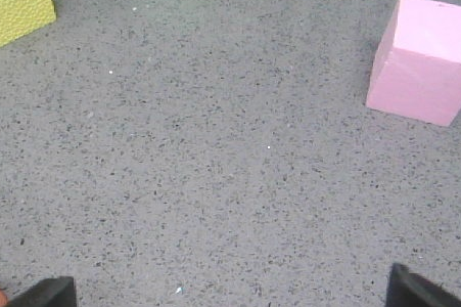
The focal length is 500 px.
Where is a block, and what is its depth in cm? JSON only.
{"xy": [429, 66], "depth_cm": 33.5}
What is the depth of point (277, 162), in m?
0.348
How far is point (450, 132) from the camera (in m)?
0.373
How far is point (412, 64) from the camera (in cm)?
33.8
